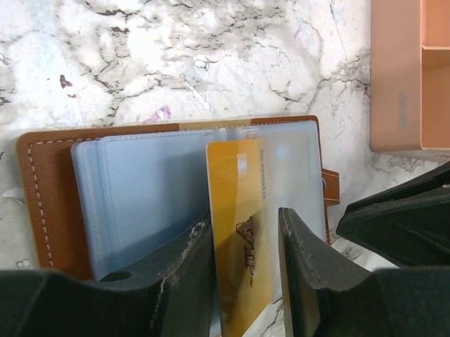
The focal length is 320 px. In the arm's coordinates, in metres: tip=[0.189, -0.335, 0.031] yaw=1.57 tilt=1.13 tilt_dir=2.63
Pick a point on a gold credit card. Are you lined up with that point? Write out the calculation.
Gold credit card: pixel (235, 178)
Going straight down, the gripper lands at: (251, 215)
Error right in the image ~ -0.015 m
Error up in the image ~ 0.017 m
Image right, in the arm's axes = (cos(yaw), sin(yaw)) = (cos(1.57), sin(1.57)) = (0.001, 1.000)
Image up, in the arm's axes = (-sin(yaw), cos(yaw)) = (-1.000, 0.001)
Move = error right * image right + error up * image up = -0.015 * (0.001, 1.000) + 0.017 * (-1.000, 0.001) = (-0.017, -0.015) m
New position = tip + move = (0.189, -0.335) + (-0.017, -0.015) = (0.172, -0.350) m
Distance to move = sqrt((-0.017)**2 + (-0.015)**2) = 0.023 m
Lined up (within 0.02 m)? 0.023 >= 0.02, so no
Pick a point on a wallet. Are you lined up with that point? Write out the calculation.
Wallet: pixel (57, 200)
Going straight down, the gripper lands at: (251, 215)
Error right in the image ~ -0.074 m
Error up in the image ~ 0.009 m
Image right, in the arm's axes = (cos(yaw), sin(yaw)) = (cos(1.57), sin(1.57)) = (0.001, 1.000)
Image up, in the arm's axes = (-sin(yaw), cos(yaw)) = (-1.000, 0.001)
Move = error right * image right + error up * image up = -0.074 * (0.001, 1.000) + 0.009 * (-1.000, 0.001) = (-0.009, -0.074) m
New position = tip + move = (0.189, -0.335) + (-0.009, -0.074) = (0.180, -0.409) m
Distance to move = sqrt((-0.009)**2 + (-0.074)**2) = 0.075 m
Lined up (within 0.02 m)? 0.075 >= 0.02, so no
